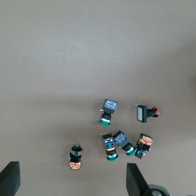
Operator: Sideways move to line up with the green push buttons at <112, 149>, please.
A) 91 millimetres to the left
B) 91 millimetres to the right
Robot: B) 91 millimetres to the right
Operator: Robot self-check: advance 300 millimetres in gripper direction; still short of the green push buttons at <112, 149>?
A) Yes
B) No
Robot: A) Yes
